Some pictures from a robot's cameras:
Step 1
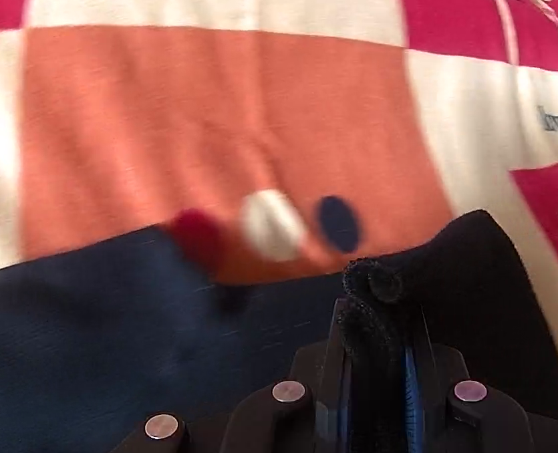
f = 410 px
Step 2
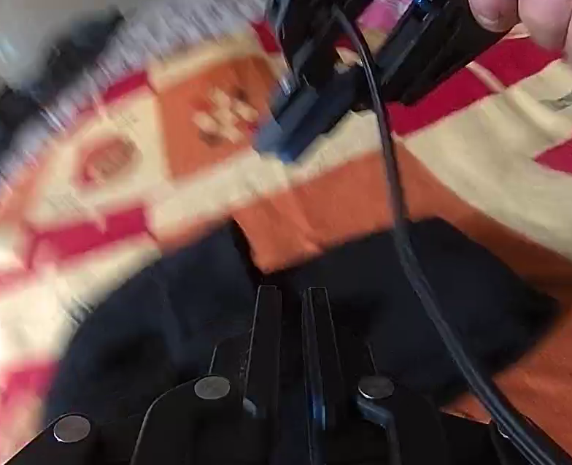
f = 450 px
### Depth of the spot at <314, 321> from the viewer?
4.1 in

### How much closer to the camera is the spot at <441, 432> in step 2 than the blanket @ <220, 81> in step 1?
5.8 in

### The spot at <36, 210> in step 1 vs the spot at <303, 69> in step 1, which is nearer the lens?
the spot at <36, 210> in step 1

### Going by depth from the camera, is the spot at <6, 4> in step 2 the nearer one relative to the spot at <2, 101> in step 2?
no

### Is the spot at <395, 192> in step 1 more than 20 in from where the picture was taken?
no

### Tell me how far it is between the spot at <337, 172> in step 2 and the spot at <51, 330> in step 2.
12.1 in

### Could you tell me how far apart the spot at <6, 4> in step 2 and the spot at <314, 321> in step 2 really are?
62.1 in

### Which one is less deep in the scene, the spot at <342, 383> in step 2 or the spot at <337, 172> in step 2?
the spot at <342, 383> in step 2

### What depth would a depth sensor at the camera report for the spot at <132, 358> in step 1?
5.6 in

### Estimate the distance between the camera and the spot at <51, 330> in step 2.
14.5 in

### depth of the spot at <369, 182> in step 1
9.3 in

